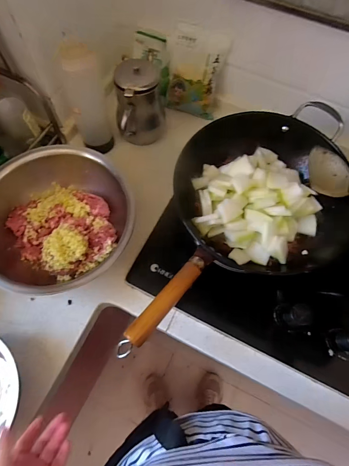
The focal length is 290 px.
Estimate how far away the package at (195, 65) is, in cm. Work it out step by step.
Edges: (204, 28), (184, 112)
True span ~ 21.1 cm
Span in pixels = sqrt((204 - 184)**2 + (112 - 28)**2) = 86 px
Depth = focal length * true span / span in pixels = 290 * 21.1 / 86 = 71.2 cm
